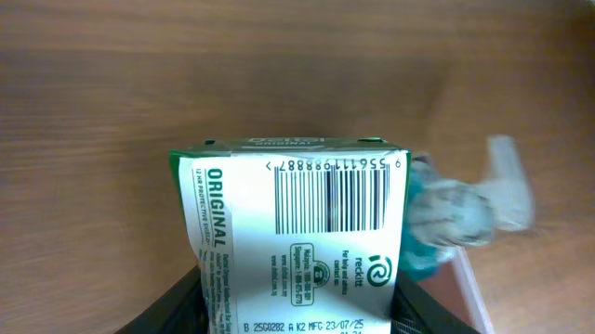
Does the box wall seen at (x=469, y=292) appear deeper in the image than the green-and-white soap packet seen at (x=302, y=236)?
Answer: yes
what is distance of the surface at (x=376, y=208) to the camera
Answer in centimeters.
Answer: ~6.6 cm
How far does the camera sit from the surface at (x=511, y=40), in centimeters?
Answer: ~51.1 cm
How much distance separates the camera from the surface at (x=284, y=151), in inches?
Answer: ~2.6 in
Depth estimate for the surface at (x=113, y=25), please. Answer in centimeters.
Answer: ~28.7 cm
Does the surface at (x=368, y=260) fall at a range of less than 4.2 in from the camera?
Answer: yes
